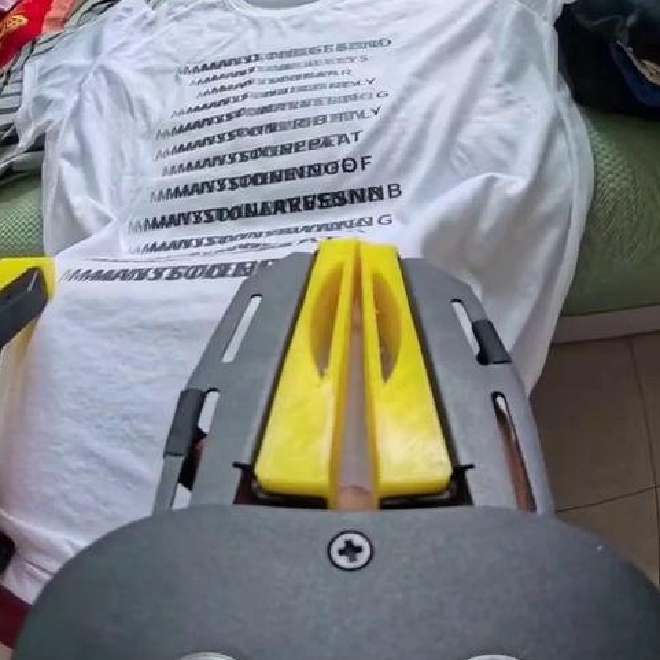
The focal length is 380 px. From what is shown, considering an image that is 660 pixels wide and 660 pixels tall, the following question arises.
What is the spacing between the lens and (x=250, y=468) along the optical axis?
2.68 inches

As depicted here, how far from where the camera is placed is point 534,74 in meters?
0.27

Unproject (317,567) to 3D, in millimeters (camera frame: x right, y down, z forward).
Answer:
(-2, 34, 50)

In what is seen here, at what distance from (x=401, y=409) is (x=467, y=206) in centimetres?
22.1

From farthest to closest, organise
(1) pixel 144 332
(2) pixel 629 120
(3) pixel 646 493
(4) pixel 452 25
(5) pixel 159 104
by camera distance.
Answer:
1. (3) pixel 646 493
2. (5) pixel 159 104
3. (4) pixel 452 25
4. (2) pixel 629 120
5. (1) pixel 144 332

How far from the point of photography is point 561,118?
25.6cm

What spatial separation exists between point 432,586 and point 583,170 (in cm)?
32.2

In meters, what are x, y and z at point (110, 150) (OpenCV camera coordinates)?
(-0.248, -0.186, 0.355)

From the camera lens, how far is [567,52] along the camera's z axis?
0.807ft

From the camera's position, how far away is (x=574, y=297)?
0.939 ft

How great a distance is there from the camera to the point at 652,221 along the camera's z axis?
0.806 feet

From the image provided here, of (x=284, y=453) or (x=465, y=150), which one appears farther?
(x=465, y=150)

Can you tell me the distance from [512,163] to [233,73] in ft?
1.04

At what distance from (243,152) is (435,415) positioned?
1.028 feet

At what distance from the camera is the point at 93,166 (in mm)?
348

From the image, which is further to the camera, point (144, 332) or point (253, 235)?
point (253, 235)

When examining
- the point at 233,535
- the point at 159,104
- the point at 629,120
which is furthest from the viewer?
the point at 159,104

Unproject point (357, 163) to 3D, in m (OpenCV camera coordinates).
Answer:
(0.021, -0.131, 0.285)

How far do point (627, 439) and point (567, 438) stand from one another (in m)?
0.14

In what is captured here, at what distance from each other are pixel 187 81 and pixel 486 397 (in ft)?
1.53

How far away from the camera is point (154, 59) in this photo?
39.0cm

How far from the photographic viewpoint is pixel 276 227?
0.30m

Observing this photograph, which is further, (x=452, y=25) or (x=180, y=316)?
(x=452, y=25)
